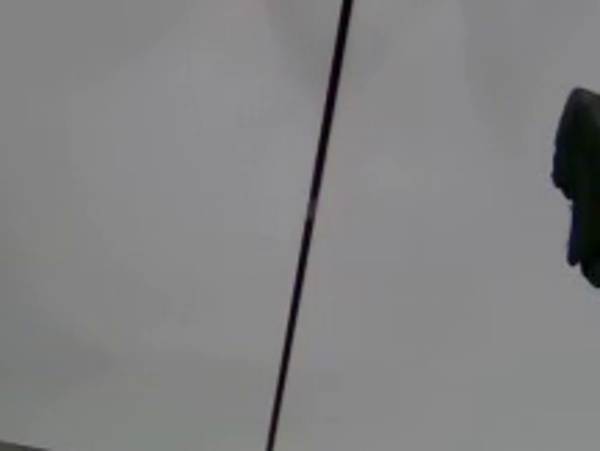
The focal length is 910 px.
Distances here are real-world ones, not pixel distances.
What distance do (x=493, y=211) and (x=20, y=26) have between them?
0.239m

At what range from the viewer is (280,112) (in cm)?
41.3

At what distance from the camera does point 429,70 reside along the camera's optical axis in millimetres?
390

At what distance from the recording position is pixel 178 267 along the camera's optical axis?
0.504 metres

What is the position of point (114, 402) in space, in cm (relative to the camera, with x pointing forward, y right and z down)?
(61.9, -12.9, 12.1)

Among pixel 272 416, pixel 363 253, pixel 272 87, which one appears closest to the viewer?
pixel 272 87

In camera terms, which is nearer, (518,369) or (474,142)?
(474,142)

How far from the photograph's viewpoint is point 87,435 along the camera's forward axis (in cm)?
65.8

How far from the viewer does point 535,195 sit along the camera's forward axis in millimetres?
439

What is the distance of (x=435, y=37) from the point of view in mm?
376

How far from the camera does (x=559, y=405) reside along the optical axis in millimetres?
565

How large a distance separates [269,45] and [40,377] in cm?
33.3

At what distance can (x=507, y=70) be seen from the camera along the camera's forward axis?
0.387 m

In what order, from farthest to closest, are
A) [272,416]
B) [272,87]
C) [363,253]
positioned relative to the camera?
[272,416] > [363,253] > [272,87]

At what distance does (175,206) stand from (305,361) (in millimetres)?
145

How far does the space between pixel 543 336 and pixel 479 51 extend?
0.198 m

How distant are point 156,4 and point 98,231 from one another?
15.8 cm

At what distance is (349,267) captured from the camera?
491mm

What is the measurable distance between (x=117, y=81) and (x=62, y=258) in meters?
0.144

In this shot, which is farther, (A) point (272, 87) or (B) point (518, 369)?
(B) point (518, 369)

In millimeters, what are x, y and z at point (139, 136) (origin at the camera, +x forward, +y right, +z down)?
(431, -79, -43)

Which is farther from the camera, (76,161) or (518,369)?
(518,369)

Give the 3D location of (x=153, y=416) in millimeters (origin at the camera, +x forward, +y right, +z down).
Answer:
(629, -103, 132)
